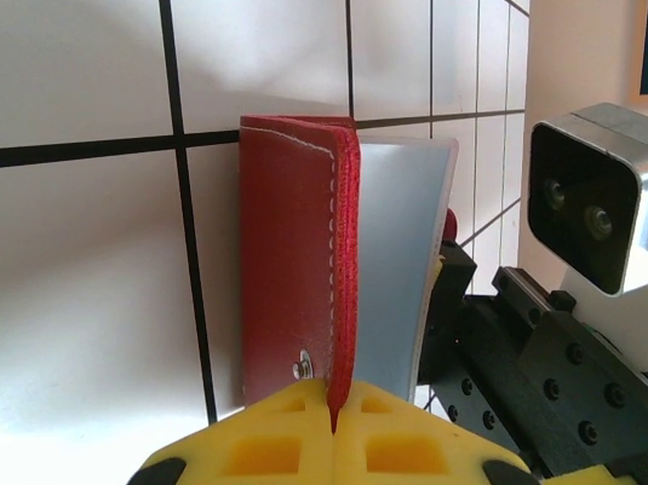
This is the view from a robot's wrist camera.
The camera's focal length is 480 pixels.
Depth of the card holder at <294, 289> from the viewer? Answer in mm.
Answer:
roughly 106 mm
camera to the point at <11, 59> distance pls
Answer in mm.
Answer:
roughly 99 mm
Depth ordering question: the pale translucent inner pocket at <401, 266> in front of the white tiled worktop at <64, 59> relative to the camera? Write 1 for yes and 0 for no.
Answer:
0
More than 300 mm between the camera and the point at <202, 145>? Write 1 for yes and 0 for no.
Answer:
0
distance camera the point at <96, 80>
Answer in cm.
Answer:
roughly 11.5 cm
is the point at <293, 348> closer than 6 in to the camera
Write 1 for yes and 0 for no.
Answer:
1
